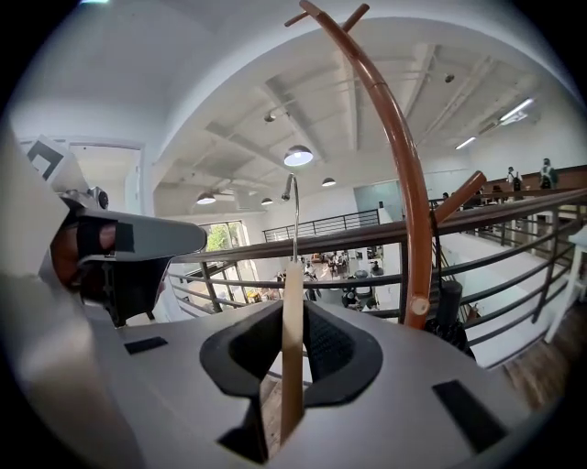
How far back is point x=230, y=161 relative to point x=304, y=251, as seen by the camera in feet?
11.4 ft.
Would you say point x=265, y=290 is behind point x=348, y=140, depth-wise, from the camera's view? True or false?
True.
how far apart point x=404, y=234 and point x=265, y=290
[feet]
23.9 ft.
Which is the closer of the two, point x=391, y=130 or point x=231, y=174?
Point x=391, y=130.
depth from camera for point x=404, y=234
[feet]
1.4 ft.
